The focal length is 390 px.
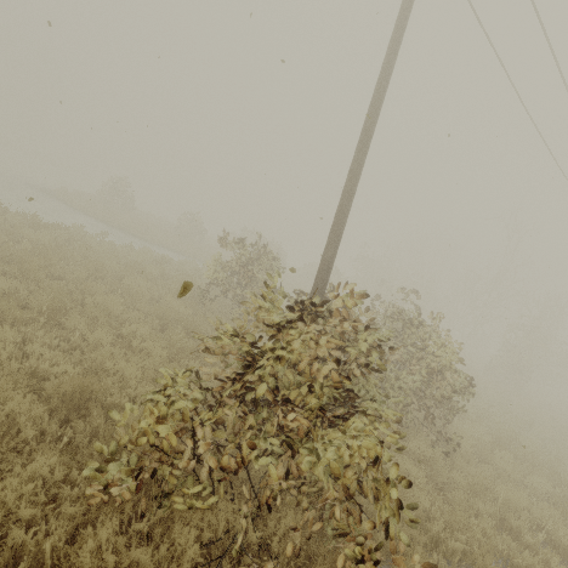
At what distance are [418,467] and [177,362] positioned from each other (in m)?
4.93

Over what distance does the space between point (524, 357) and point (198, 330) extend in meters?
23.6

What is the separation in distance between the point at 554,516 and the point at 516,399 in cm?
1398

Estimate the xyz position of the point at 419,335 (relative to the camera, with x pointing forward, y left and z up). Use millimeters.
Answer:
(8767, -3099, -1191)

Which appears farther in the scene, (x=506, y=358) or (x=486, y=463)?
(x=506, y=358)

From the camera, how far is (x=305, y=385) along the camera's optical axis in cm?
359

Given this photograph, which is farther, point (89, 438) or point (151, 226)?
point (151, 226)

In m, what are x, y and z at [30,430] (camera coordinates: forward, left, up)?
(4.04, 2.61, -1.52)

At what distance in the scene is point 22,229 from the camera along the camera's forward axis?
456 inches

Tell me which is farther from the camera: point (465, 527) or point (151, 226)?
point (151, 226)

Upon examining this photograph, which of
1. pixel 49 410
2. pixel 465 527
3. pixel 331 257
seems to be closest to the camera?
pixel 49 410

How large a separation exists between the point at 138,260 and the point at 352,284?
12.3 m

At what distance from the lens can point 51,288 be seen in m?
7.72

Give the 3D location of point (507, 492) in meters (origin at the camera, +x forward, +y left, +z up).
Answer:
(7.11, -4.21, -3.91)

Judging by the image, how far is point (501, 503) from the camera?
23.9ft

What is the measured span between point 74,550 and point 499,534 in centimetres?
647

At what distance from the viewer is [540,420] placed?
56.6 ft

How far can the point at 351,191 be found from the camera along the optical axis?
7.56 m

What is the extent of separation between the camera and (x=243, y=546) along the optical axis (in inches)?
141

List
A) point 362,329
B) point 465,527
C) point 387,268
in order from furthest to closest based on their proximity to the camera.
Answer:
point 387,268 > point 465,527 > point 362,329

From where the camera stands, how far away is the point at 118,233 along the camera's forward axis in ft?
72.9

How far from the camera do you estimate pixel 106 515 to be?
3556 mm
